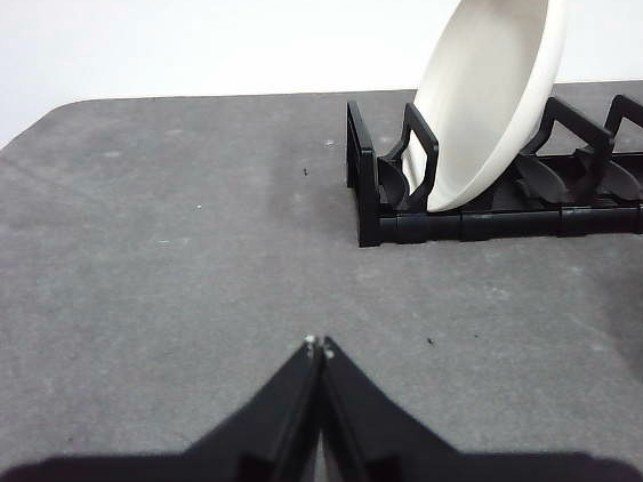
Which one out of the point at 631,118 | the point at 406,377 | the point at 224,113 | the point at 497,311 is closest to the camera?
the point at 406,377

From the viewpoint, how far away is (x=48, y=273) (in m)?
0.372

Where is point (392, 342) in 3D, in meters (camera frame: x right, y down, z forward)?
(0.042, 0.060, 0.305)

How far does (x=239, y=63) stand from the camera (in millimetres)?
724

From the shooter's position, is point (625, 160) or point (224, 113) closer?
point (625, 160)

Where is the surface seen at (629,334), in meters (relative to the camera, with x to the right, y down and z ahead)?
(0.181, 0.055, 0.306)

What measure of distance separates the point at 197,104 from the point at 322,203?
341 mm

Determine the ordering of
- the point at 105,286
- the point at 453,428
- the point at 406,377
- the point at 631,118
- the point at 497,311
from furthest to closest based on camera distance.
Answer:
the point at 631,118 > the point at 105,286 > the point at 497,311 > the point at 406,377 > the point at 453,428

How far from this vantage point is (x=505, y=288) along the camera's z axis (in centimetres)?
34.6

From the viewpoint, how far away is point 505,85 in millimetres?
381

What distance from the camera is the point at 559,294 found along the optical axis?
34.0 centimetres

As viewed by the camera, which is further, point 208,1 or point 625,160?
point 208,1

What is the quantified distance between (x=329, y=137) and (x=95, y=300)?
336 millimetres

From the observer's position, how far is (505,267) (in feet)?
1.205

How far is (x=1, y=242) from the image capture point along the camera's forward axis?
0.409 metres

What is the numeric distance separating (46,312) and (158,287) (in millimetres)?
70

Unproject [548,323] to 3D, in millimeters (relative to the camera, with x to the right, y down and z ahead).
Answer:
(138, 50, 316)

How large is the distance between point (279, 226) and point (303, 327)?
126 mm

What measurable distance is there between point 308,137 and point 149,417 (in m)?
0.398

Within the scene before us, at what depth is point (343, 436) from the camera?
0.291 ft

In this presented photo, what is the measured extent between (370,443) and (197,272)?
30.4 centimetres

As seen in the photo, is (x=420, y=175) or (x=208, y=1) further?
(x=208, y=1)

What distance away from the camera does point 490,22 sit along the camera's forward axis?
420mm
